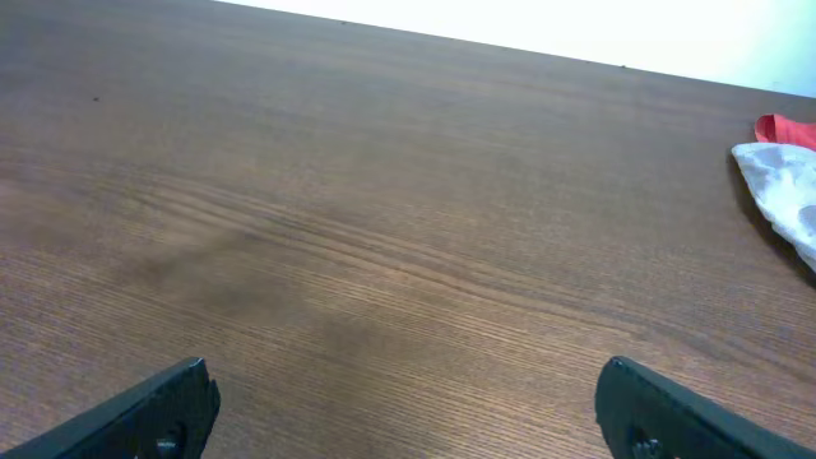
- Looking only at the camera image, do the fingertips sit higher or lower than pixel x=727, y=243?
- lower
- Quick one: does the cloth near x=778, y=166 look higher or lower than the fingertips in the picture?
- higher
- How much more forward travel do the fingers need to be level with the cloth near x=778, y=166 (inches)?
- about 10.4 in
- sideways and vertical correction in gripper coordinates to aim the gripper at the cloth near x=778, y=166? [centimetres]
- 31.1 cm right / 2.4 cm down
